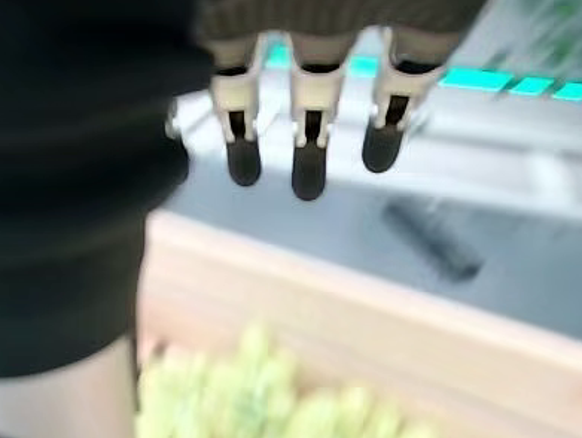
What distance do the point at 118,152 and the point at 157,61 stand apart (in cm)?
1.1

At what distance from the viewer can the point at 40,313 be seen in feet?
0.184

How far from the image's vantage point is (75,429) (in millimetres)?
65

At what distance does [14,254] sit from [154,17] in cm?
3.0

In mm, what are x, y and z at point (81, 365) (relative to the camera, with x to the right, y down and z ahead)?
(-30, 21, 62)

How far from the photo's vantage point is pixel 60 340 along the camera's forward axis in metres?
0.059

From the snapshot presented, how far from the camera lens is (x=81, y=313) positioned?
59 millimetres

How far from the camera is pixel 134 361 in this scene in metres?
0.075

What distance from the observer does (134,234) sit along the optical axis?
6.1 cm

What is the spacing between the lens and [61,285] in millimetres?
57

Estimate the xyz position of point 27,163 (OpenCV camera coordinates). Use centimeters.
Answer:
(-2.8, -0.6, 4.9)

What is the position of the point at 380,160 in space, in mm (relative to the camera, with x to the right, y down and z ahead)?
(31, -20, 173)

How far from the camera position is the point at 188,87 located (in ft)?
0.188

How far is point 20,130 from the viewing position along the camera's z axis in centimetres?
4.6
